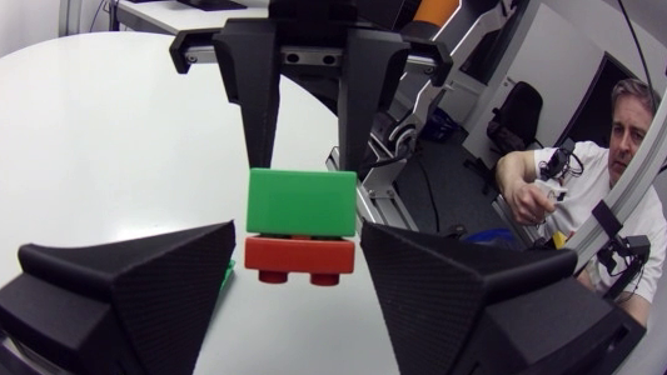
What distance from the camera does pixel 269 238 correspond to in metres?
0.083

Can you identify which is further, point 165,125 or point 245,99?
point 165,125

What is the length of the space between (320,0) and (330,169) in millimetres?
365

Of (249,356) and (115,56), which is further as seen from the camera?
(115,56)

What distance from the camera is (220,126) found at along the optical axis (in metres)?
0.448

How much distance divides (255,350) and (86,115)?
0.425 m

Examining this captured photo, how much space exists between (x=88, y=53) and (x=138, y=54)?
0.445 ft

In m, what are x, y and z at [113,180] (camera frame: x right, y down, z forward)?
(-0.273, 0.000, 0.278)

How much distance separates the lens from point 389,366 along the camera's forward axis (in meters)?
0.276

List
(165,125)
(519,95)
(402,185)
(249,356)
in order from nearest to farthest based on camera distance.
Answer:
(249,356) < (165,125) < (402,185) < (519,95)

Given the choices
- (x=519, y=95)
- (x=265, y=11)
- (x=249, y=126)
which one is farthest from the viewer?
(x=519, y=95)

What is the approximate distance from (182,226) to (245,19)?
25.1 centimetres

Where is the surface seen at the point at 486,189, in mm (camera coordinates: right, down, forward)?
(1422, 55, 2374)

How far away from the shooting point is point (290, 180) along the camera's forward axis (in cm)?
8.2

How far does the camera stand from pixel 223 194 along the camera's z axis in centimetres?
35.3

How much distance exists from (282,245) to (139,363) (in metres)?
0.051

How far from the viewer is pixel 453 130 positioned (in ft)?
8.739

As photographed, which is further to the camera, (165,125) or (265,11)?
(265,11)

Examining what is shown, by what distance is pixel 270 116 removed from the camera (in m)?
0.117

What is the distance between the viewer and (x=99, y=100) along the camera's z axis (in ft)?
1.148

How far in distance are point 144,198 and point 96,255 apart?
30.2 centimetres

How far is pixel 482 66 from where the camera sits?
2889 mm

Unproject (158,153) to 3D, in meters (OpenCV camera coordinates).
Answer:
(-0.246, -0.044, 0.345)
